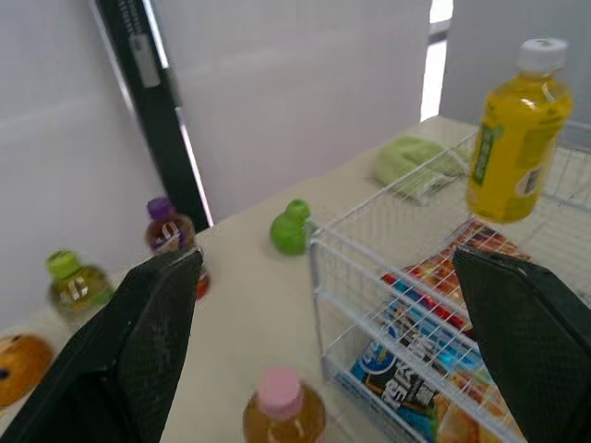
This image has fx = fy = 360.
(1) The spot at [423, 149] farther than the spot at [72, 143] by? Roughly is fine.
Solution: about 9 centimeters
(2) As seen in the photo, which lies farther from the camera: the spot at [83, 280] or the spot at [239, 113]?
Solution: the spot at [239, 113]
(3) whether the spot at [146, 87] is farther from the viewer than the spot at [284, 66]
(Y/N)
Solution: N
(4) Depth to the spot at [281, 374], please. Roughly is fine.
Solution: about 25 centimeters
